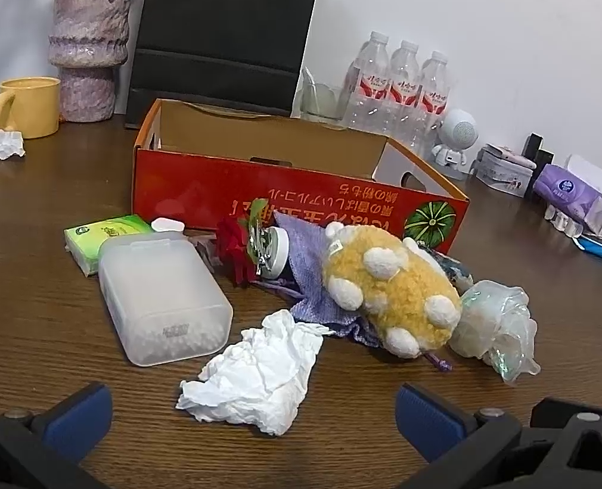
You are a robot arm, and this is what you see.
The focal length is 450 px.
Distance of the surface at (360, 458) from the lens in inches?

8.7 inches

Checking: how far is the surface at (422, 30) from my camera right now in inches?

30.3 inches

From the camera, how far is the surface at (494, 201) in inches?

30.6 inches

